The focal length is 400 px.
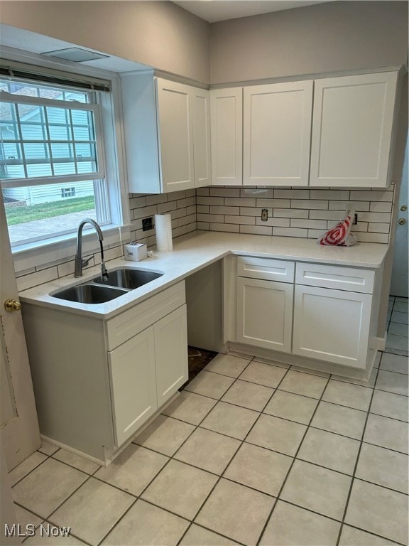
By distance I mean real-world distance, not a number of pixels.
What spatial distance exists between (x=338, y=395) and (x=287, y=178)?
5.23 ft

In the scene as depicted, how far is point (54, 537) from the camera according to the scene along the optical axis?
1751mm

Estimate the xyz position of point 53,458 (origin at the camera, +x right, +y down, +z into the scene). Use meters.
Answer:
(-0.83, 1.02, 2.21)

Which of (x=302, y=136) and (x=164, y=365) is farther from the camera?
(x=302, y=136)

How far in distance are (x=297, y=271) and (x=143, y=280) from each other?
1071 millimetres

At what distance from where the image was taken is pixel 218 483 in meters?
2.02

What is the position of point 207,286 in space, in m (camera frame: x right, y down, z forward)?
(0.03, 0.10, 3.16)

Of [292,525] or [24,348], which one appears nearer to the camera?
[292,525]

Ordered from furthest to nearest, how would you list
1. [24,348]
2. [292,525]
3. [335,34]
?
[335,34] > [24,348] > [292,525]

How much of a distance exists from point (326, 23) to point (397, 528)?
2912 mm

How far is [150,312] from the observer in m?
2.24

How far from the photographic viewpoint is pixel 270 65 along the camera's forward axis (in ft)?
9.47

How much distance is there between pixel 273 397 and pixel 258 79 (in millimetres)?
2268

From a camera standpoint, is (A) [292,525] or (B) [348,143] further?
(B) [348,143]

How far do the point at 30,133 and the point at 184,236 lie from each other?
5.22 ft

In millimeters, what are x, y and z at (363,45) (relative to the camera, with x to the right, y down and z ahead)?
(1025, -1469, 2598)

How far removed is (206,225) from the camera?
3.74 metres

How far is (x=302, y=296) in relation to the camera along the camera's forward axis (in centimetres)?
287

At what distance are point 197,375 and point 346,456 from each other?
118 centimetres

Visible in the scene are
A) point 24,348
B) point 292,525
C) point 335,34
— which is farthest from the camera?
point 335,34

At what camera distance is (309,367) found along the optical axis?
120 inches

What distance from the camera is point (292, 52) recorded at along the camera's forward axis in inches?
110

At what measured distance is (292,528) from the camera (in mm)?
1771
